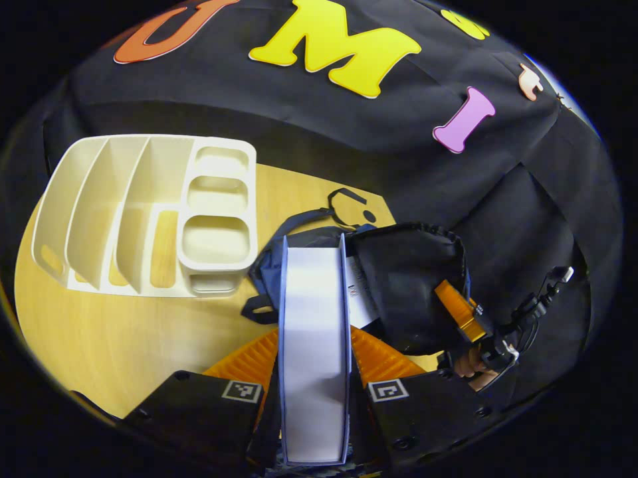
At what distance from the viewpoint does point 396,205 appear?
77.5cm

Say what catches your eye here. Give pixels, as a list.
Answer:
- pale wooden table (107, 339)

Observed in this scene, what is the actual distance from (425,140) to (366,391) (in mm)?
683

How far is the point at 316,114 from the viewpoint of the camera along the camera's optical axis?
440 mm

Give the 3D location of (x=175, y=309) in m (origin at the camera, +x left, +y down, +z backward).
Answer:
(0.229, 0.128, -0.261)

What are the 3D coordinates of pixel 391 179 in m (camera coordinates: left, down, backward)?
(-0.251, -0.235, -0.676)

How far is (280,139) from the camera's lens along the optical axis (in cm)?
49.2

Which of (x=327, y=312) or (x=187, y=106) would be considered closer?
(x=327, y=312)

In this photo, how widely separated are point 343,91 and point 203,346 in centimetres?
65.6

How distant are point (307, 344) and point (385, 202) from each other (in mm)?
759

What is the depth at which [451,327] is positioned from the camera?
10.70 inches

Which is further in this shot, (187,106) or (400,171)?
(400,171)

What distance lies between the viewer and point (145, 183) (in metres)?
0.279

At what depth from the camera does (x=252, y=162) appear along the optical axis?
0.303 m

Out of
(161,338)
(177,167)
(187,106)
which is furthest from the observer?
(187,106)

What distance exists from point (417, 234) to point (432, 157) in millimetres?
450

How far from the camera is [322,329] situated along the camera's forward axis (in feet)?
0.364

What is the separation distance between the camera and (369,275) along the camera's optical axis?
0.382m
